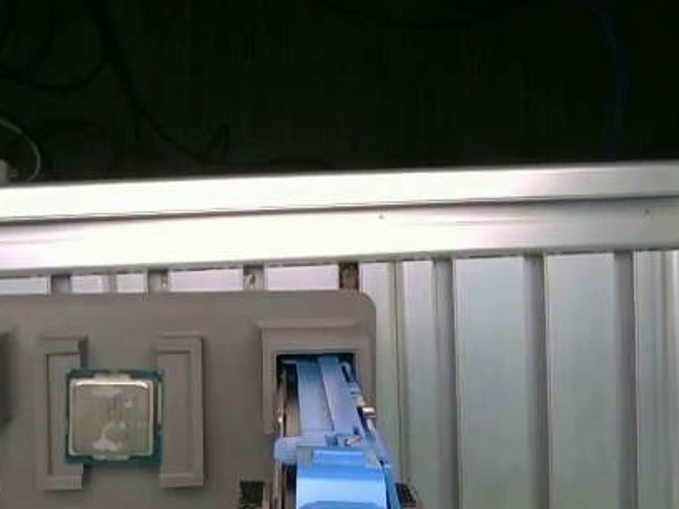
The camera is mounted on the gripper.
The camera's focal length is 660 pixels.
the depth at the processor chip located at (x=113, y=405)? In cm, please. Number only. 25.5
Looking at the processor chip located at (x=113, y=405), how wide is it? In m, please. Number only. 0.034
